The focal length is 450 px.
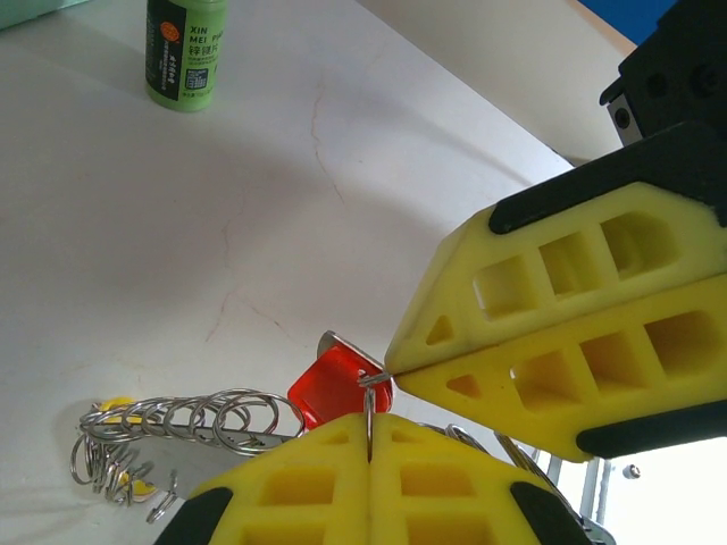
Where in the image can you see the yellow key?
[114,403]

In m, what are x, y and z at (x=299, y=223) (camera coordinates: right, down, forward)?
(-0.048, -0.036, 0.334)

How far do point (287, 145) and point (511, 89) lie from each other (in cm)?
40.5

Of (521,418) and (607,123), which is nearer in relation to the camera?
(521,418)

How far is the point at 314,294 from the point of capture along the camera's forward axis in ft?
0.998

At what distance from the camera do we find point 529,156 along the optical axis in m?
0.535

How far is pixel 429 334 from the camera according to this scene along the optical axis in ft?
0.285

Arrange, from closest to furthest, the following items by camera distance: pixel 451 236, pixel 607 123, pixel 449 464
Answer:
pixel 449 464 < pixel 451 236 < pixel 607 123

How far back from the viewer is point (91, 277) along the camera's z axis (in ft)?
0.821

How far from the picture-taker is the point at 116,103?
0.325 metres

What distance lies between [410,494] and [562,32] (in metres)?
0.649

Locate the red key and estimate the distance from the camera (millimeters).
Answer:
(332, 386), 118 millimeters

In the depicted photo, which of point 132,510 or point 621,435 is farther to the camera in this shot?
point 132,510

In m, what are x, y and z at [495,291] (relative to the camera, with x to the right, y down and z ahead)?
(0.026, 0.004, 0.088)

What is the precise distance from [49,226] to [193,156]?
0.357 ft

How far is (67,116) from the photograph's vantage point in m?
0.302

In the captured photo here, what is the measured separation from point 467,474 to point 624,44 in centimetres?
64.2

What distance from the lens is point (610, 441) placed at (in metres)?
0.078

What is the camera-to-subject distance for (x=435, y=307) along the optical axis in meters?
0.086

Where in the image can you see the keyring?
(182, 426)

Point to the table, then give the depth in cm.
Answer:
(169, 227), 28.8 cm
